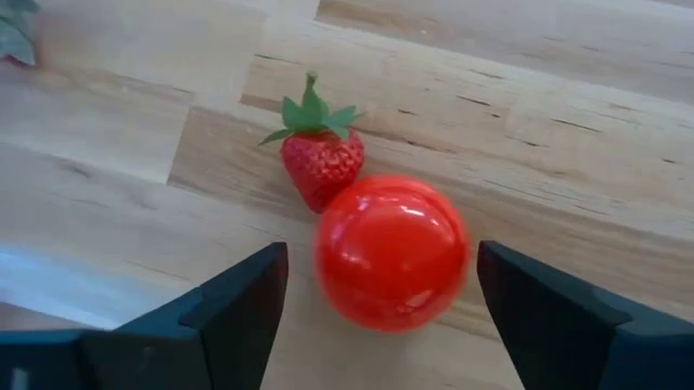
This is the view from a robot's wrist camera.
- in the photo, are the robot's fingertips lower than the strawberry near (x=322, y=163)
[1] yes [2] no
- 1
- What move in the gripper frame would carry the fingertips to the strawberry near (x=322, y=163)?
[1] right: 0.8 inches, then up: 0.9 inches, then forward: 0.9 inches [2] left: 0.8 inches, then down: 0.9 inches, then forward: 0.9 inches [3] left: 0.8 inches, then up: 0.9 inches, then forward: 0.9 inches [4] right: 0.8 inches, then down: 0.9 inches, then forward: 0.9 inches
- 3
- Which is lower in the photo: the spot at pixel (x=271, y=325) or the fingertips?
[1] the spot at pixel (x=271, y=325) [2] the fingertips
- 1
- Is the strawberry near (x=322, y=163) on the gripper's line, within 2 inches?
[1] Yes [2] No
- 1
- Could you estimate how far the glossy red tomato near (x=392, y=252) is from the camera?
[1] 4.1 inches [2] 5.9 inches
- 1
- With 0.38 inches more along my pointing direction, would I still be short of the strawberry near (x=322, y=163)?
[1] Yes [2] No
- 1
